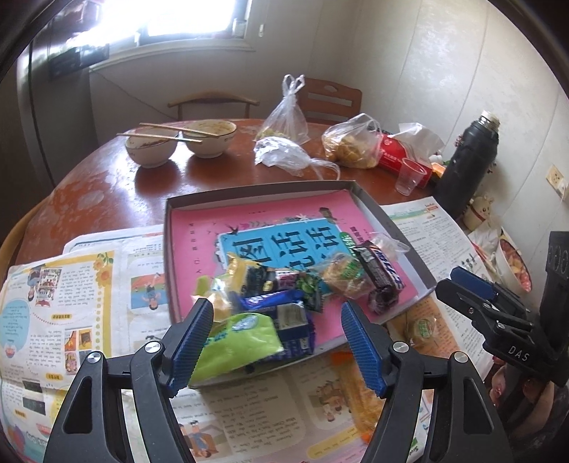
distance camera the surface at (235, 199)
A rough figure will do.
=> 306mm
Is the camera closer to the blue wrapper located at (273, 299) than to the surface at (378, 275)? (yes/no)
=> yes
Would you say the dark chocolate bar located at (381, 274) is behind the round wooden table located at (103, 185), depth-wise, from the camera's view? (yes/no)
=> no
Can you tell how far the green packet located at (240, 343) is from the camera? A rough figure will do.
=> 127mm
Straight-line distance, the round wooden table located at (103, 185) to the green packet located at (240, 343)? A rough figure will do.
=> 409mm
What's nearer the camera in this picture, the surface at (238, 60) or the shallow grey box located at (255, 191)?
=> the shallow grey box located at (255, 191)
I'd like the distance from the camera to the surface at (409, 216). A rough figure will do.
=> 406mm
